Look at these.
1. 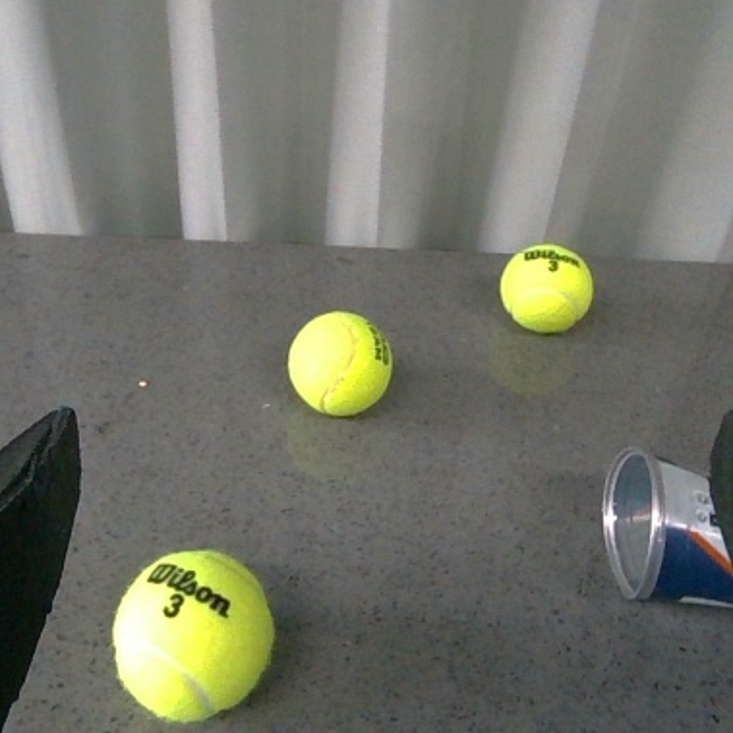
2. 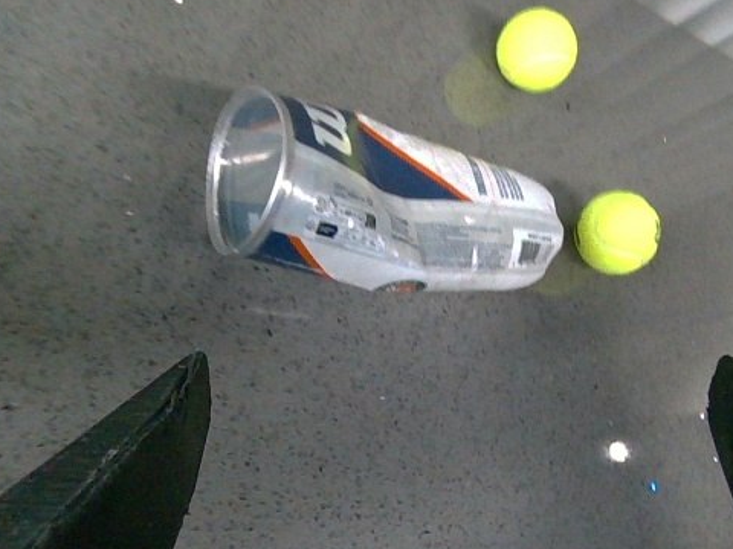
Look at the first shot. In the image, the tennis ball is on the left.
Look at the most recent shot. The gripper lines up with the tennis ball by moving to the right.
